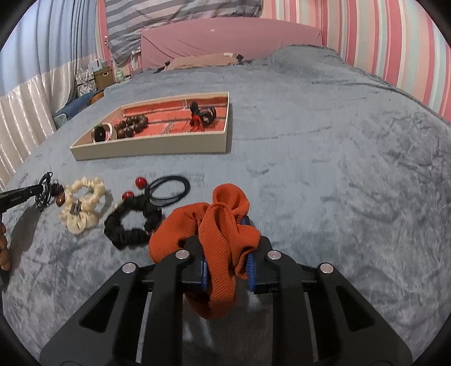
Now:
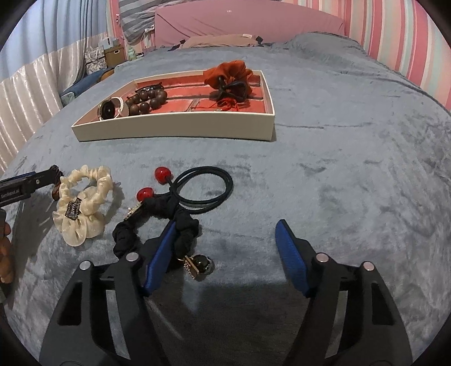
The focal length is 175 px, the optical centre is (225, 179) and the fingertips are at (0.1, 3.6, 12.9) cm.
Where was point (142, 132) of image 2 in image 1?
[127, 152]
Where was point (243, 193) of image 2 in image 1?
[197, 192]
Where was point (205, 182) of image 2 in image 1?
[171, 186]
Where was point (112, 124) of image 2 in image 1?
[104, 146]
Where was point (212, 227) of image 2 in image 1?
[171, 215]
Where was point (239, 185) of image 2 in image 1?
[194, 187]
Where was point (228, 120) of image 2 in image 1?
[191, 139]
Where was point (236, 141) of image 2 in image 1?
[197, 155]
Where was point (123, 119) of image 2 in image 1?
[112, 142]
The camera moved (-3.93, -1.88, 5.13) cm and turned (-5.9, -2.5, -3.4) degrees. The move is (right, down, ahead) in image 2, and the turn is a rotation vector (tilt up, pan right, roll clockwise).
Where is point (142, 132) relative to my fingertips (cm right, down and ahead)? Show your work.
Match in image 1: (127, 152)
Lens distortion: too large to triangulate
Depth by eye ≈ 20.6 cm
Right of the camera ≈ -10.9 cm
Down from the camera ≈ -6.1 cm
Offset = (right, down, depth) - fingertips = (-10.9, -6.1, 20.6) - (0.1, 3.6, 12.9) = (-11.0, -9.7, 7.7) cm
If I closed now, would that point be between the fingertips? no
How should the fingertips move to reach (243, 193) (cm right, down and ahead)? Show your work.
Match in image 1: (197, 192)
Lens distortion: small
With the camera's turn undone = (197, 192) rotated by (5.9, 2.5, 3.4) degrees = (205, 172)
Parallax in x = 205 - 243 = -38 px
Pixels from centre = 205 - 225 = -20 px
Depth = (focal length * move right - pixels from centre * move ahead) / parallax = (175 * (-3.93) - (-20) * 5.13) / (-38) = (-687.75 - (-102.6)) / (-38) = -585.15 / (-38) = 15.4 cm
Right of the camera = (x - centre x) * depth / focal length = (243 - 225) * 15.4 / 175 = 1.6 cm
Down from the camera = (y - centre y) * depth / focal length = (193 - 179) * 15.4 / 175 = 1.2 cm
Offset = (right, down, depth) - fingertips = (1.6, 1.2, 15.4) - (0.1, 3.6, 12.9) = (1.5, -2.4, 2.5) cm
If I closed now, would that point be between the fingertips? no
